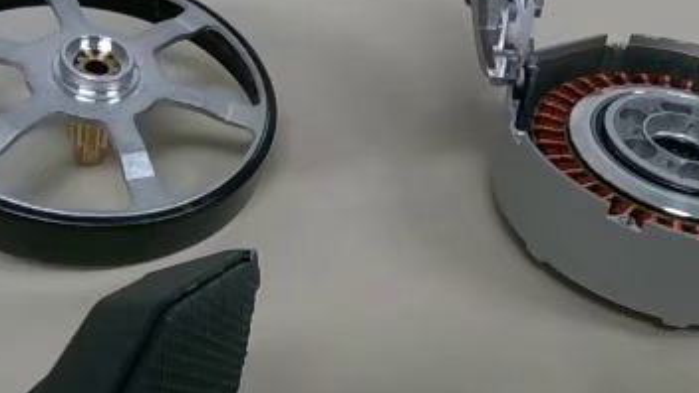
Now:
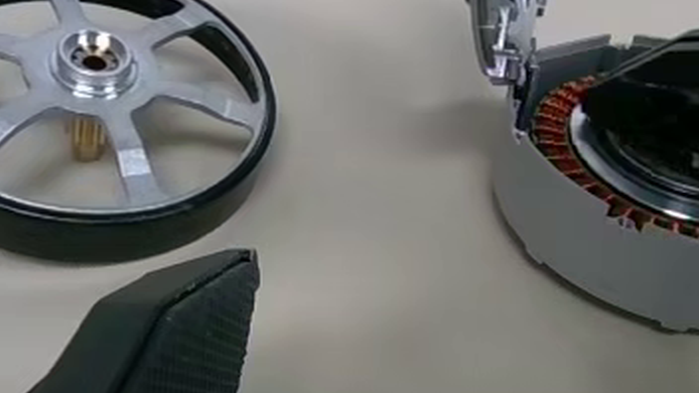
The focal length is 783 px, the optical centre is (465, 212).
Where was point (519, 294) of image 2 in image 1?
[520, 294]
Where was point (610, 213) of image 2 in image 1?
[611, 211]
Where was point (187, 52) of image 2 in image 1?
[188, 56]
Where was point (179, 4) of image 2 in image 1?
[179, 8]
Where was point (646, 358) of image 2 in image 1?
[647, 355]
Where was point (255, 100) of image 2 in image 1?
[256, 102]
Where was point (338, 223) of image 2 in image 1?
[340, 224]
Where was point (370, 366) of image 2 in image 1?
[374, 366]
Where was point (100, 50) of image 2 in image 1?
[102, 55]
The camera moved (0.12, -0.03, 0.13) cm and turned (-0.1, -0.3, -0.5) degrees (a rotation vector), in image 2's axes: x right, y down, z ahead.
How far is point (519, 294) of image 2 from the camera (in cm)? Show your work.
In image 1: (520, 294)
Lens distortion: small
Corrected for the turn = (520, 294) rotated by (0.1, 0.3, 0.5) degrees = (523, 293)
Shift in x = 523 - 519 = 4 px, too small to triangulate
Depth by eye ≈ 18.1 cm
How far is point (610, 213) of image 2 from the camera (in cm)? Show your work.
In image 1: (611, 211)
Lens distortion: small
Corrected for the turn = (611, 211) rotated by (0.1, 0.3, 0.5) degrees = (615, 211)
Shift in x = 615 - 610 = 5 px, too small to triangulate
Depth by eye ≈ 17.2 cm
